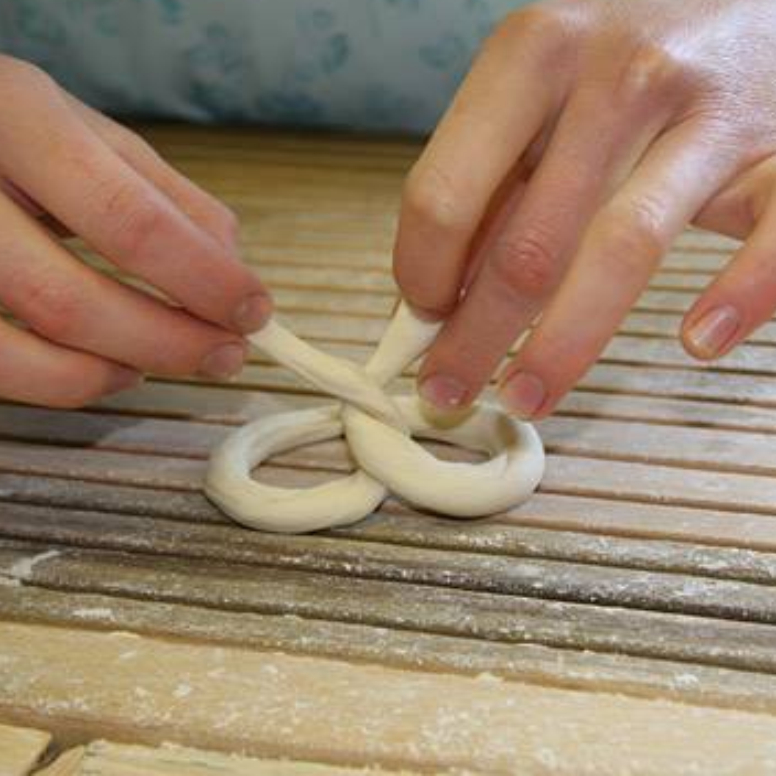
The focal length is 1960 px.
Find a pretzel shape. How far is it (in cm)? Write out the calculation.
Location: (373, 442)
Edges: (223, 442), (541, 446)
Size in pixels = sqrt((541 - 223)^2 + (446 - 442)^2) = 318 px
Physical size ≈ 8.0 cm
Depth = focal length * physical size / size in pixels = 1960 * 8.0 / 318 = 49.3 cm
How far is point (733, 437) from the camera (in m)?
0.524
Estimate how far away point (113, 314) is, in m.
0.469
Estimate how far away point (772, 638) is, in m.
0.436
